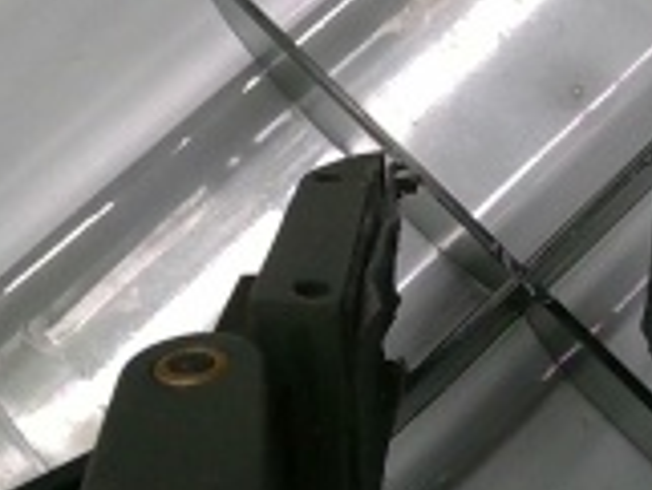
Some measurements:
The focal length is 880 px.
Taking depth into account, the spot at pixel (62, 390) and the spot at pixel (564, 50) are 8.5 centimeters apart.
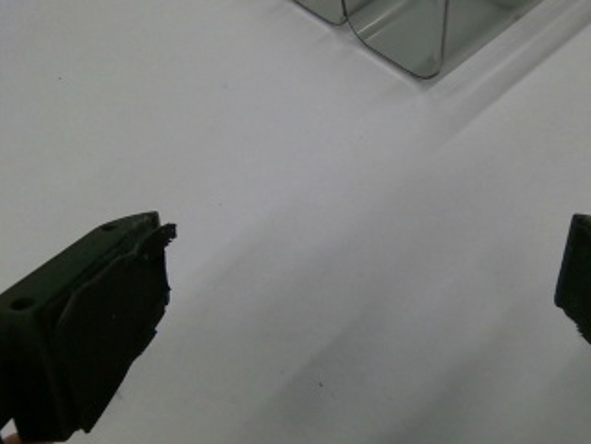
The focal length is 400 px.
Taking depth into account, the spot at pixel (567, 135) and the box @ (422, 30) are 8.6 centimeters apart.
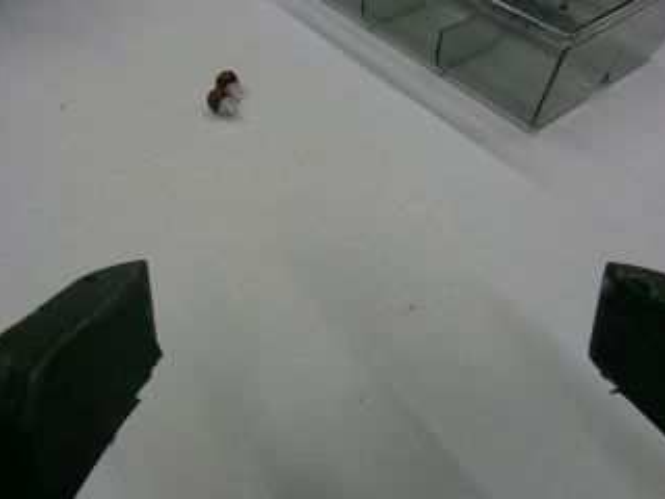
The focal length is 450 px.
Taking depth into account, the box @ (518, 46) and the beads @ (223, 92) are 13.6 centimeters apart.
